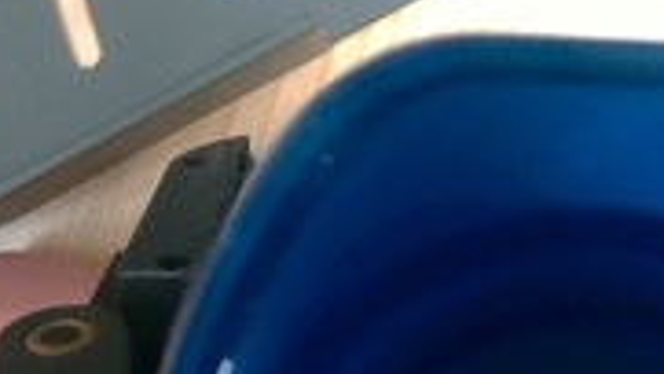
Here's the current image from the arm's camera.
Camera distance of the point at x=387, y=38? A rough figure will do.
8 in.

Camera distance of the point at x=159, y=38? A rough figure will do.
8 in.

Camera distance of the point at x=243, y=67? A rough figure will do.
7 in.

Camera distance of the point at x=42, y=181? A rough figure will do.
7 in.

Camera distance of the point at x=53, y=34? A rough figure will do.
8 in.

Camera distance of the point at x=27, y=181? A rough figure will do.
6 in.

